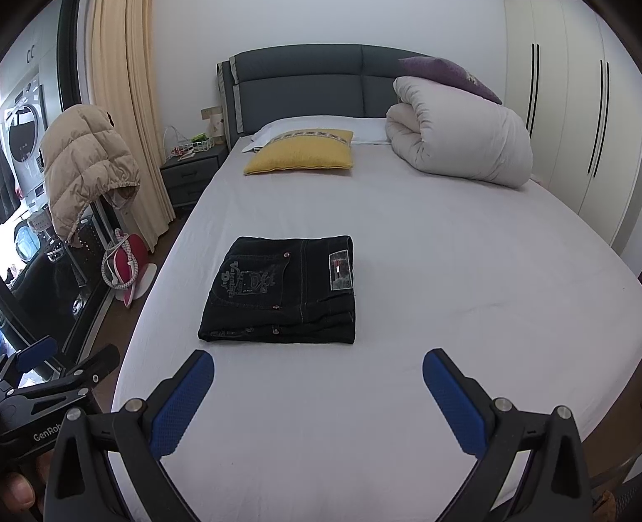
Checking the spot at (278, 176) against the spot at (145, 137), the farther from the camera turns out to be the spot at (145, 137).
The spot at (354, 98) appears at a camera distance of 1865 mm.
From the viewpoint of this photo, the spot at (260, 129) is 2013 mm away.
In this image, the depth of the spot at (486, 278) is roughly 500 mm.
